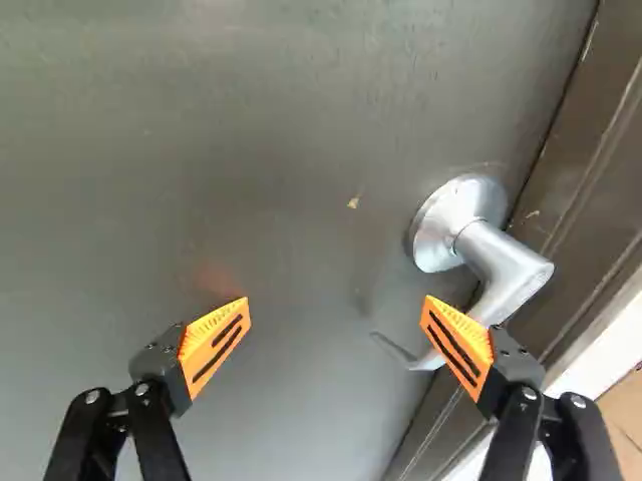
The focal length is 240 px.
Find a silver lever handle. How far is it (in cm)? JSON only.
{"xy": [453, 229], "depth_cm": 17.6}
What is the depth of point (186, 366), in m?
0.117
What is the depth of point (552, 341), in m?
0.203
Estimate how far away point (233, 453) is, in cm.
27.8
